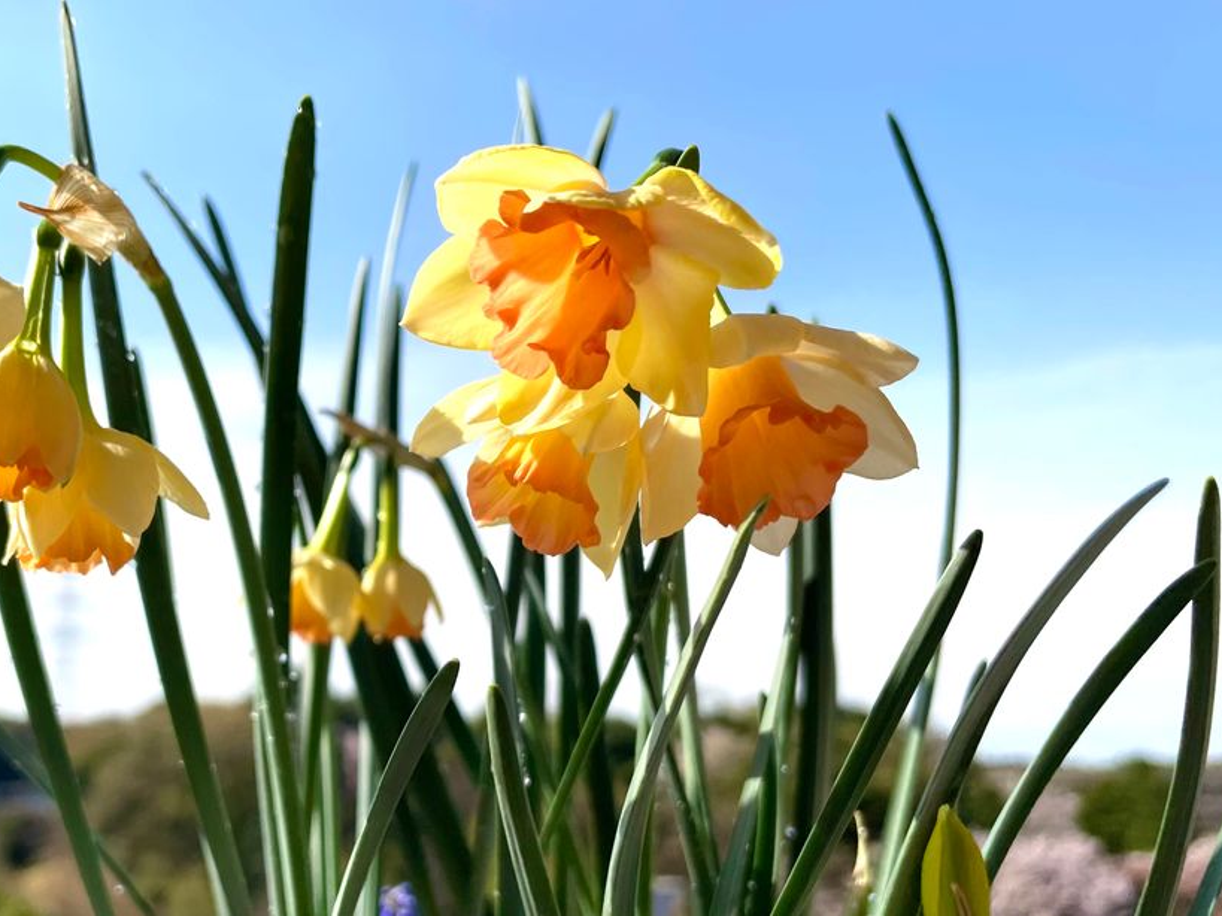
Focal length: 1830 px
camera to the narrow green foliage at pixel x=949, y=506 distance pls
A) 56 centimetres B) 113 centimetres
A
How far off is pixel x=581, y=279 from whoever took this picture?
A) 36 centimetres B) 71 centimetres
A
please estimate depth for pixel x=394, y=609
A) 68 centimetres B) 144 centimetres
A
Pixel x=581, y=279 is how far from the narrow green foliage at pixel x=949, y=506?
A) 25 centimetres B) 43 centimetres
A
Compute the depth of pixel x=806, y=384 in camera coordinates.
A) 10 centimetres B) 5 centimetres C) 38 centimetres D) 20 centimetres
C
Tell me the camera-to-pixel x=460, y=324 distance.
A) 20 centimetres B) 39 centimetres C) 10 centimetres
B
